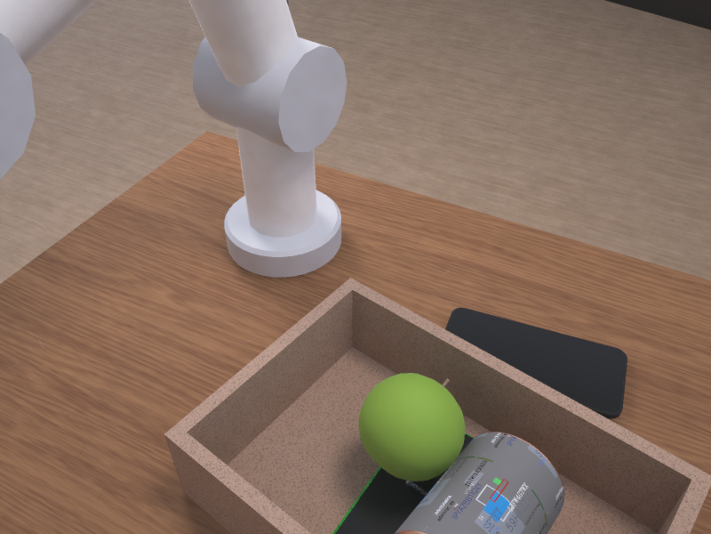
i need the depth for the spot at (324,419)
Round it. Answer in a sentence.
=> In this image, the depth of the spot at (324,419) is roughly 54 centimeters.
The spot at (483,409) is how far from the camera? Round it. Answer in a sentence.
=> Along the camera's viewing axis, the spot at (483,409) is 52 centimeters out.
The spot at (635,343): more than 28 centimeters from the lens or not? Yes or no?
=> Yes.
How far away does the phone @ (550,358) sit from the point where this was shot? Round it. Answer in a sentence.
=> Relative to the camera, the phone @ (550,358) sits at a depth of 58 centimeters.
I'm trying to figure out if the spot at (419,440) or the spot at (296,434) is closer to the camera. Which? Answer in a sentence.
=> Comparing how far the spot at (419,440) and the spot at (296,434) are from the camera, the nearer is the spot at (419,440).
